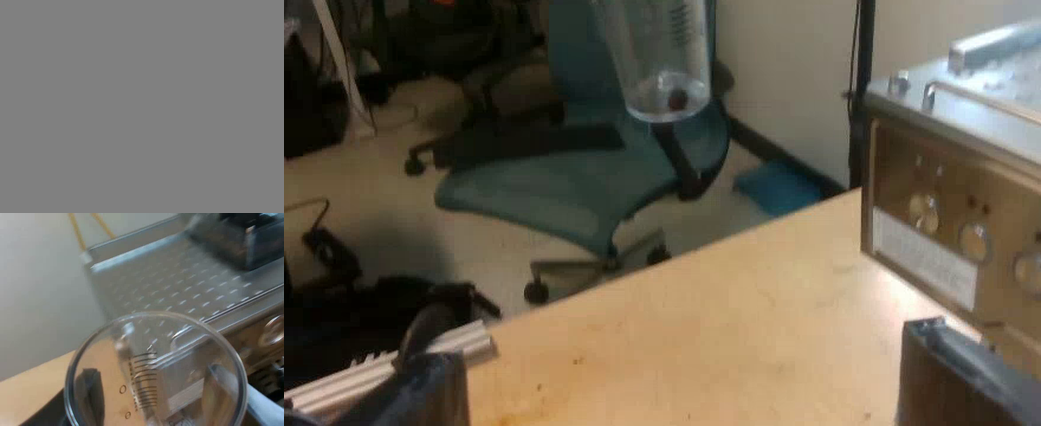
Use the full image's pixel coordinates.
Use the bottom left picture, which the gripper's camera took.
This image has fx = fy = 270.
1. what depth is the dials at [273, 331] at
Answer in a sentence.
The depth of the dials at [273, 331] is 28.9 centimeters.
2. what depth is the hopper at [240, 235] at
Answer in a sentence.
The depth of the hopper at [240, 235] is 30.3 centimeters.
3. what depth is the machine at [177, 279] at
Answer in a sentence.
The depth of the machine at [177, 279] is 31.5 centimeters.
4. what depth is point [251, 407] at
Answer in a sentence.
The depth of point [251, 407] is 7.9 centimeters.
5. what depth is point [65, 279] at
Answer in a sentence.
The depth of point [65, 279] is 104.8 centimeters.
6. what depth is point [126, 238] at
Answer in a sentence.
The depth of point [126, 238] is 42.3 centimeters.
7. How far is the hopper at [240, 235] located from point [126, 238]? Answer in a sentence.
The direct distance between the hopper at [240, 235] and point [126, 238] works out to 18.4 centimeters.
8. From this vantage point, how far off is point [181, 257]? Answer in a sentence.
Along the camera's viewing axis, point [181, 257] is 35.2 centimeters out.
